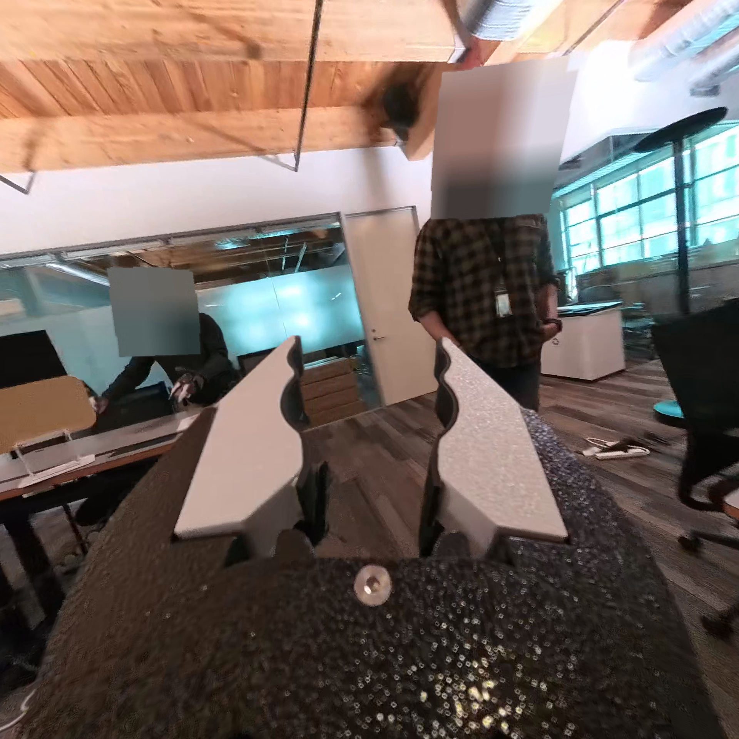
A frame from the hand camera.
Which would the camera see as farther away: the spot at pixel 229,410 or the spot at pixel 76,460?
the spot at pixel 76,460

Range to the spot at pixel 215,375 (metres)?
1.87 m

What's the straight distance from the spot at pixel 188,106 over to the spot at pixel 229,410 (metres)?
4.09 m

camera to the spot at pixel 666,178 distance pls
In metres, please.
3.72 m

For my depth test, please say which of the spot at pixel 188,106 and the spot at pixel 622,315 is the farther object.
the spot at pixel 622,315

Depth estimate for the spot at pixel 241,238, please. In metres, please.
3.42 m

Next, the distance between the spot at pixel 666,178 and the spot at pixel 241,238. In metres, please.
5.05 m

